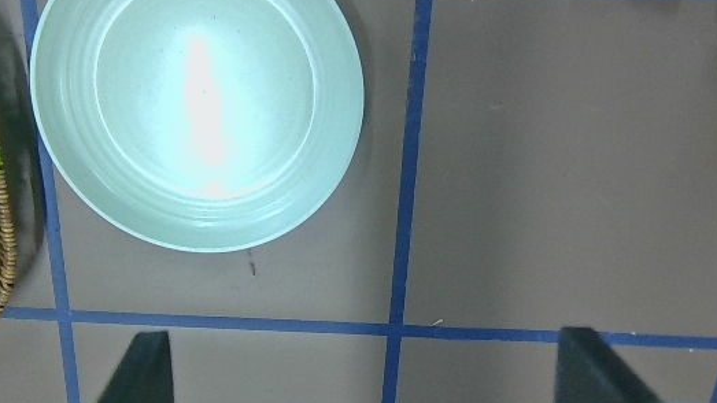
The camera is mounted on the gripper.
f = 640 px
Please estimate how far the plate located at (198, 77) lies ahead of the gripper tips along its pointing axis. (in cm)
Roughly 24.7 centimetres
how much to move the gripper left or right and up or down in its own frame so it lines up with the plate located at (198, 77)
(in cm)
Left by 8.9 centimetres / up by 5.5 centimetres
